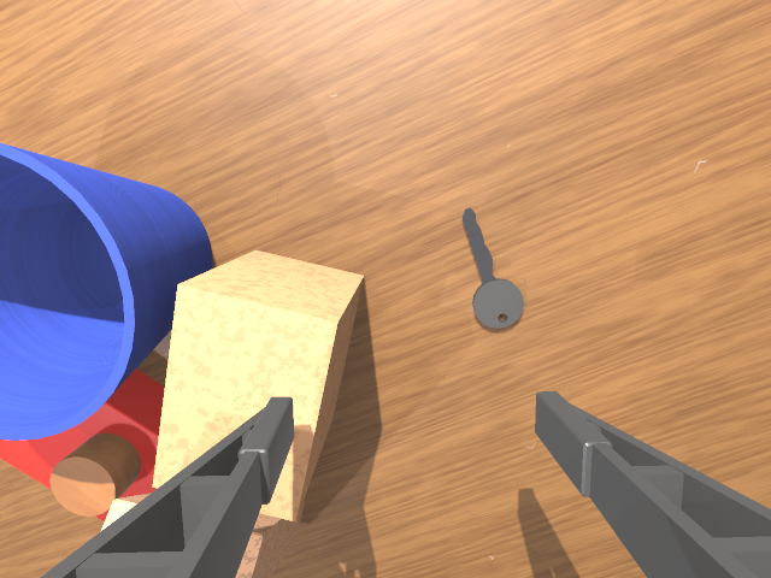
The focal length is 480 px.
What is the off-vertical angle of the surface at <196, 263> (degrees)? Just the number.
9

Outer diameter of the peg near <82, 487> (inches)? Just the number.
1.0

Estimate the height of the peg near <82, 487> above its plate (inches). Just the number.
0.7

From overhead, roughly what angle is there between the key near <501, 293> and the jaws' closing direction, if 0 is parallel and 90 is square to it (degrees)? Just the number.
80

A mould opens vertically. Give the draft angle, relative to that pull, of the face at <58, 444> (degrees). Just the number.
90

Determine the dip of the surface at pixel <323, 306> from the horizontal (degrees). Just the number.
90

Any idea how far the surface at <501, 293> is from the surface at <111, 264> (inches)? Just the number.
6.7

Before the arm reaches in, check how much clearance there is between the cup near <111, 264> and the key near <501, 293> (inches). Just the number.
4.3

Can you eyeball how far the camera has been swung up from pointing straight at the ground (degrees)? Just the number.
14

